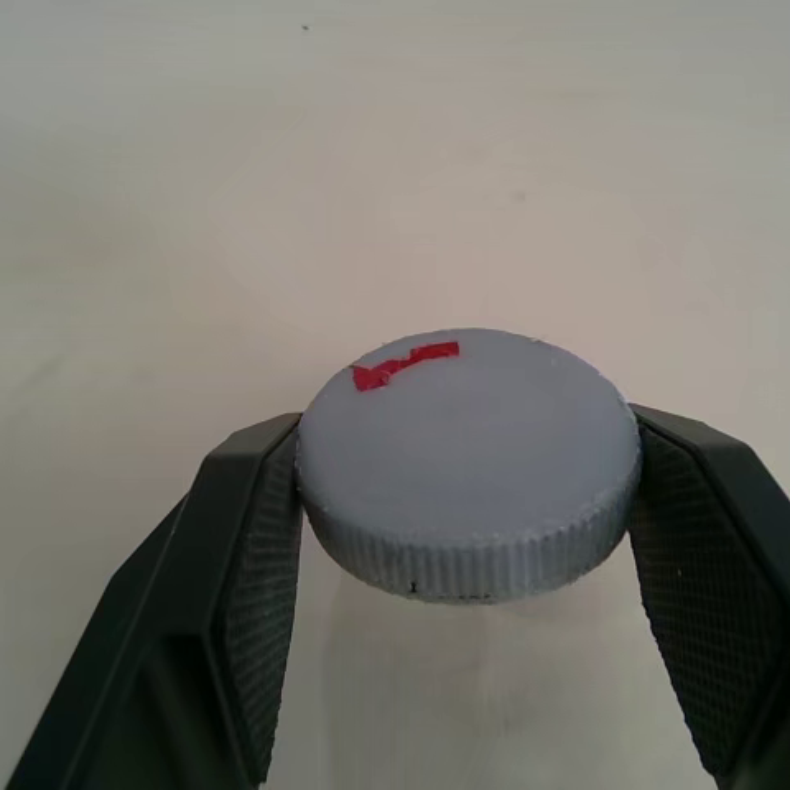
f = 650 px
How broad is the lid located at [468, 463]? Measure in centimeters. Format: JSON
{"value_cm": 4.4}

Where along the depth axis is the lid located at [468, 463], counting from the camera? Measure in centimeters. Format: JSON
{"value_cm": 8.0}

